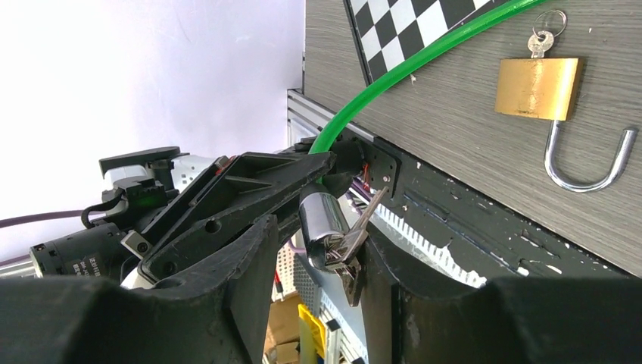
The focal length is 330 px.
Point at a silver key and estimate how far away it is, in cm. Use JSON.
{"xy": [540, 45], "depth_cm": 28.2}
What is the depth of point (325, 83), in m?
0.625
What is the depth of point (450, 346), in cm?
4.5
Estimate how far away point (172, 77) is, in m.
0.650
